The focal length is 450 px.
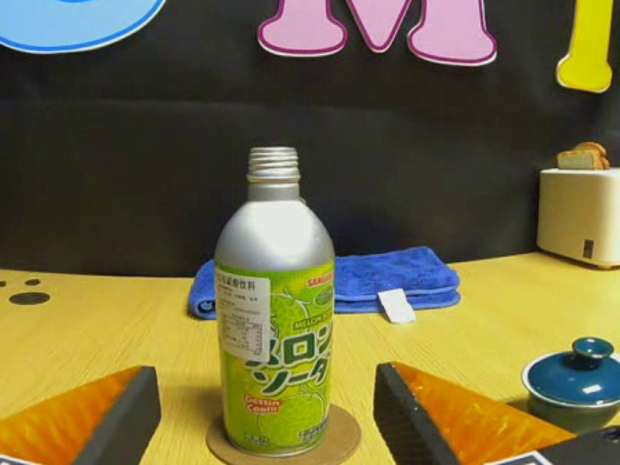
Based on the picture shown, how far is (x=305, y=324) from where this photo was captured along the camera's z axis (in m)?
0.212

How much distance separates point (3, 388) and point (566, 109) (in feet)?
2.761

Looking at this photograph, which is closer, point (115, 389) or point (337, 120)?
point (115, 389)

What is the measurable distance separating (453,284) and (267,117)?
1.089 feet

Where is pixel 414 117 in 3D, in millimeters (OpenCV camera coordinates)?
(148, -175, 580)

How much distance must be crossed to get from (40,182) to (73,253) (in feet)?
0.404

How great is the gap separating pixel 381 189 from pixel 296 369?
429mm

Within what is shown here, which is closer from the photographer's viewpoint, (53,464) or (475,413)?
(53,464)

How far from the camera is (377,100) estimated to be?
22.10 inches

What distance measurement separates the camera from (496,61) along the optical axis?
0.571 meters

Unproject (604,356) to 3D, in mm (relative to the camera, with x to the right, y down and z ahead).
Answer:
(176, 91, 214)

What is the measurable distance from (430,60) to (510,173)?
0.788ft

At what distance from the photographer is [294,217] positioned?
20.5 centimetres

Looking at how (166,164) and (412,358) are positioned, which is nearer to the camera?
(412,358)

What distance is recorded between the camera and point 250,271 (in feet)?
0.659

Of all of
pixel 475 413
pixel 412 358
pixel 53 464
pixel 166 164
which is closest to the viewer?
pixel 53 464

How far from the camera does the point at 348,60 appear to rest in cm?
53.4

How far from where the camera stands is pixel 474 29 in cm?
54.1

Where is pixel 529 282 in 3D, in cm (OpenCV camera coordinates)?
(30.0, 8.6, 55.3)

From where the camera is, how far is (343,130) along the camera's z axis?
22.36 inches

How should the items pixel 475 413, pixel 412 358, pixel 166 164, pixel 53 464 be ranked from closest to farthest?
pixel 53 464 < pixel 475 413 < pixel 412 358 < pixel 166 164

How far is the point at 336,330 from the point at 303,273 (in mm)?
261

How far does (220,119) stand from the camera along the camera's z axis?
533 millimetres
